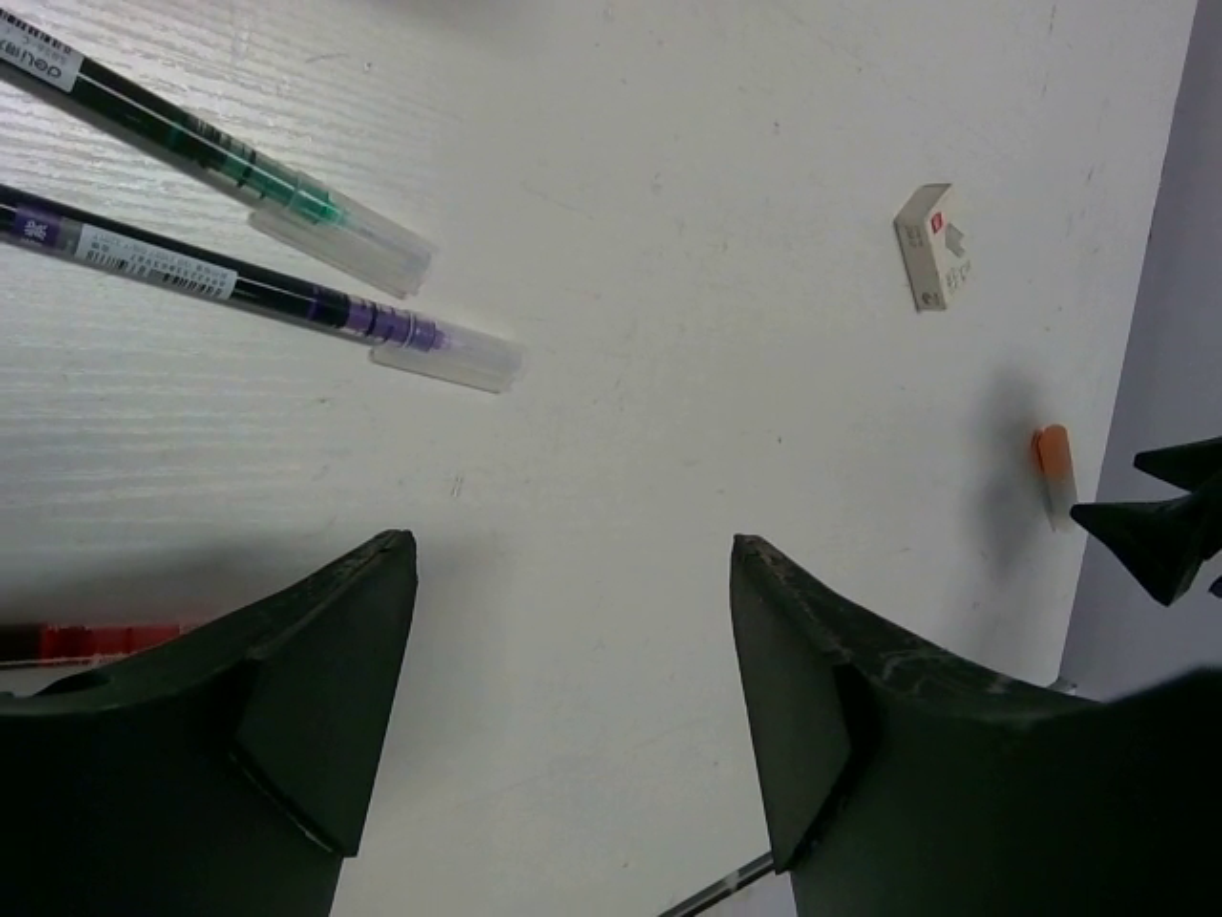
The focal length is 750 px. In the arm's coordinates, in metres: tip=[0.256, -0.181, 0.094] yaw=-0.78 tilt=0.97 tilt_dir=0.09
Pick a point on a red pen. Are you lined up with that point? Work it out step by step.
Red pen: pixel (83, 639)
Spot straight below the gripper: (377, 482)
Gap right in the picture ≈ -0.072 m
Gap up in the picture ≈ -0.024 m
Picture right, in the arm's axes = (cos(yaw), sin(yaw)) = (cos(-0.78), sin(-0.78)) = (0.711, -0.703)
Picture up, in the arm's axes = (-sin(yaw), cos(yaw)) = (0.703, 0.711)
Move = gap right · picture right + gap up · picture up = -0.072 · (0.711, -0.703) + (-0.024) · (0.703, 0.711) = (-0.068, 0.034) m
New position = tip + move = (0.256, -0.181) + (-0.068, 0.034) = (0.188, -0.147) m
Length of the move = √((-0.068)² + 0.034²) = 0.076 m
Lined up (within 0.02 m)? 0.076 ≥ 0.02, so no
